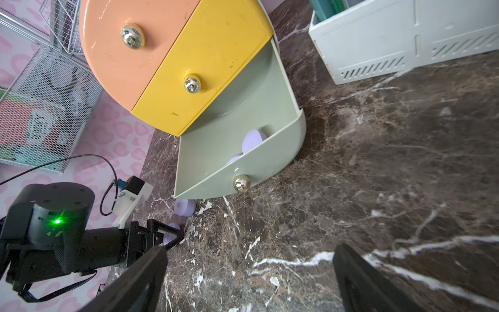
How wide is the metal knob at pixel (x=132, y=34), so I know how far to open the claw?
Approximately 21 mm.
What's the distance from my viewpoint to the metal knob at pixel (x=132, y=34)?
Approximately 181 mm.
